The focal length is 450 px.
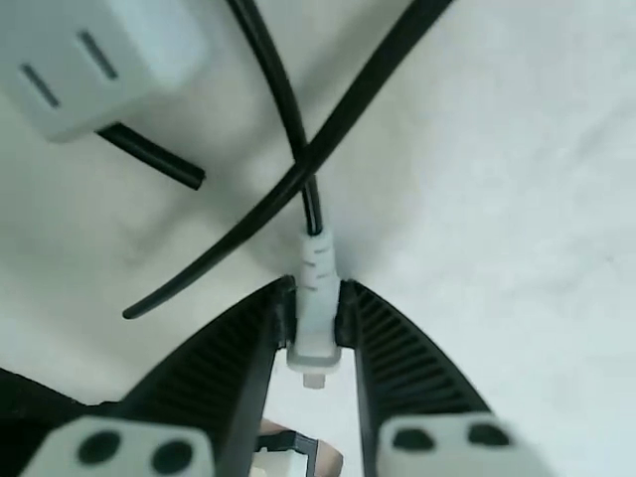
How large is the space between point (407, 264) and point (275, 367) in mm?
74

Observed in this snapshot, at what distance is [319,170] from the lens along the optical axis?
99 millimetres

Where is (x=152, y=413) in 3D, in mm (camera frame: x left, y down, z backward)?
(33, 33, -84)

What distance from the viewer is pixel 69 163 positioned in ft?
0.356

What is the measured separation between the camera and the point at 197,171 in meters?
0.103

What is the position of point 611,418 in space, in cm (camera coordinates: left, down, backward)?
(-9.9, 6.3, -15.6)

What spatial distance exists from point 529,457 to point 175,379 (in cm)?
6.7

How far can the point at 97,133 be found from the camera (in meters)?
0.097

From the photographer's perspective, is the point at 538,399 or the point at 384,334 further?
the point at 538,399

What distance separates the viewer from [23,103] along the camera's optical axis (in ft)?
0.235

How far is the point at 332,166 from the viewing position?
0.321 ft

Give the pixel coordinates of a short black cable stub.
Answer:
(154, 160)

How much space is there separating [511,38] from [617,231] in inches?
2.06

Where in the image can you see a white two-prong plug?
(316,260)

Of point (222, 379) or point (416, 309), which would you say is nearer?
point (222, 379)

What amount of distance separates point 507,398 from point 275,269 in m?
0.095

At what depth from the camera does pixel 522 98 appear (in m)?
0.081

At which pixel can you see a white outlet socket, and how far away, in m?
(90, 60), 0.065 m

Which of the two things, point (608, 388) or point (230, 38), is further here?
point (608, 388)

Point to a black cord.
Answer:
(310, 204)

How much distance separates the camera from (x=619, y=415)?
15.4cm
